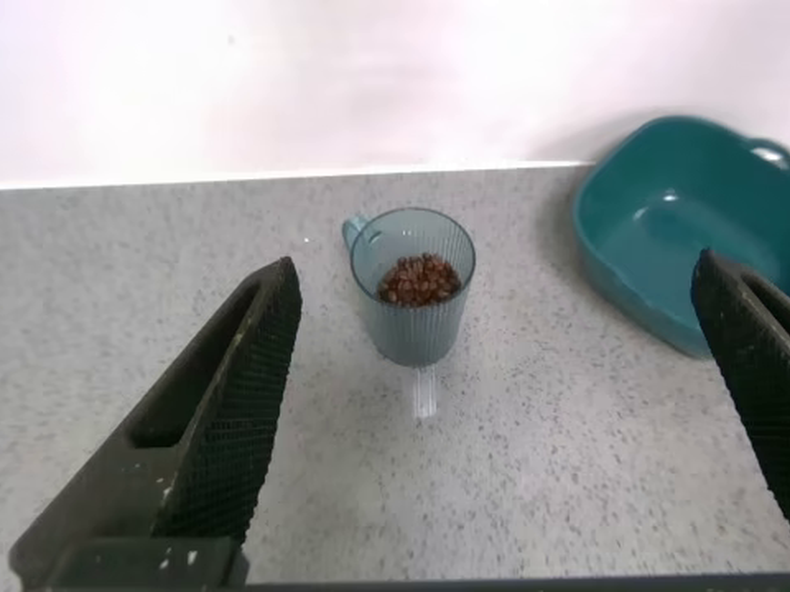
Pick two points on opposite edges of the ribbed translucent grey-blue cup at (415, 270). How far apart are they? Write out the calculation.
Physical span ≈ 12.3 cm
Edges: (400, 208), (437, 360)
Span in pixels = √((437 - 400)² + (360 - 208)²) = 156 px
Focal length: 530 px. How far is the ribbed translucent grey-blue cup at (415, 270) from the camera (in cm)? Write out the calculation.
Depth = focal length · physical span / span in pixels = 530 · 12.3 / 156 = 41.8 cm
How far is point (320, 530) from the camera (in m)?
0.36
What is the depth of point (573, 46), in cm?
45.4
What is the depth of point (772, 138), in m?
0.56
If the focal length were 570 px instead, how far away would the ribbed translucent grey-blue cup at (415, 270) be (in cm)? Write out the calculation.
Depth = focal length · physical span / span in pixels = 570 · 12.3 / 156 = 44.9 cm
